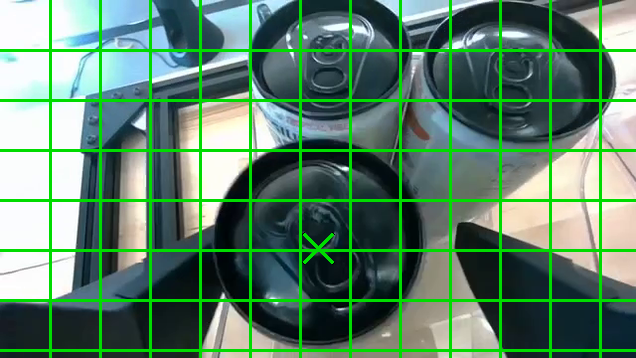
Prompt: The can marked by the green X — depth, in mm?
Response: 82

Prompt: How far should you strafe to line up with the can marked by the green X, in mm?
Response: 10 left

